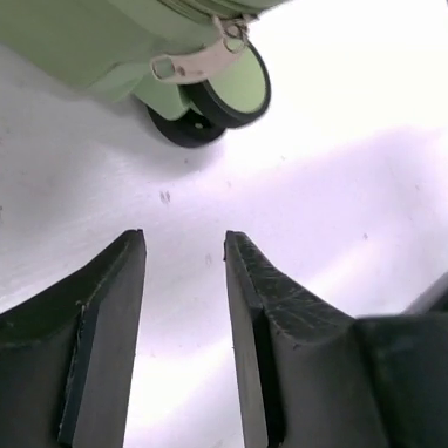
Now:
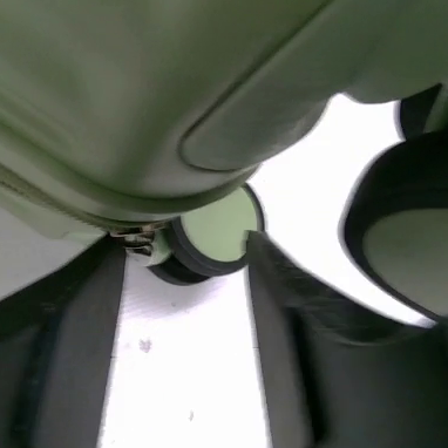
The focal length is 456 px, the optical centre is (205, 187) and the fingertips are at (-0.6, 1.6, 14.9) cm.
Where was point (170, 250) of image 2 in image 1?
[190, 103]
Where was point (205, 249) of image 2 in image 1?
[226, 100]
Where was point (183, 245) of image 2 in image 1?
[209, 93]
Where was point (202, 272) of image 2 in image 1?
[219, 125]
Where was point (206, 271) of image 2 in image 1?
[226, 120]
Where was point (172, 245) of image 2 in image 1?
[195, 97]
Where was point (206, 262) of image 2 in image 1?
[228, 110]
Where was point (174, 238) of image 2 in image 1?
[200, 88]
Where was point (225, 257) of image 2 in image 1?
[244, 108]
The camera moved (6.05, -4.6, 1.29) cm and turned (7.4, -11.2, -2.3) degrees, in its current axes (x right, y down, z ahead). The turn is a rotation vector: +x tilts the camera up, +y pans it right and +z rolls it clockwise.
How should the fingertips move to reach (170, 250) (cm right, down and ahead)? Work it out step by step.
Same point in image 1: (190, 103)
Lens distortion: small
With the camera's turn undone = (190, 103) rotated by (-7.4, 11.2, 2.3) degrees = (282, 164)
Parallax in x = 282 - 170 = 112 px
Pixels from centre = 282 - 205 = 77 px
Depth = (focal length * move right - pixels from centre * move ahead) / parallax = (456 * 6.05 - 77 * 1.29) / 112 = (2758.8 - 99.33) / 112 = 2659.47 / 112 = 23.7 cm
Right of the camera = (x - centre x) * depth / focal length = (170 - 205) * 23.7 / 456 = -1.8 cm
Down from the camera = (y - centre y) * depth / focal length = (250 - 187) * 23.7 / 456 = 3.3 cm
From the fingertips = (right, down, depth) - fingertips = (-1.8, 3.3, 23.7) - (-0.6, 1.6, 14.9) = (-1.2, 1.7, 8.8) cm
Would the fingertips close on that exact spot? no
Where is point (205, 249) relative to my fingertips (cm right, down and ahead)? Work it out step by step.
Same point in image 1: (226, 100)
Lens distortion: small
With the camera's turn undone = (226, 100) rotated by (-7.4, 11.2, 2.3) degrees = (319, 161)
Parallax in x = 319 - 205 = 114 px
Pixels from centre = 319 - 205 = 114 px
Depth = (focal length * move right - pixels from centre * move ahead) / parallax = (456 * 6.05 - 114 * 1.29) / 114 = (2758.8 - 147.06) / 114 = 2611.74 / 114 = 22.9 cm
Right of the camera = (x - centre x) * depth / focal length = (205 - 205) * 22.9 / 456 = 0.0 cm
Down from the camera = (y - centre y) * depth / focal length = (249 - 187) * 22.9 / 456 = 3.1 cm
From the fingertips = (right, down, depth) - fingertips = (0.0, 3.1, 22.9) - (-0.6, 1.6, 14.9) = (0.6, 1.5, 8.0) cm
Would the fingertips close on that exact spot? no
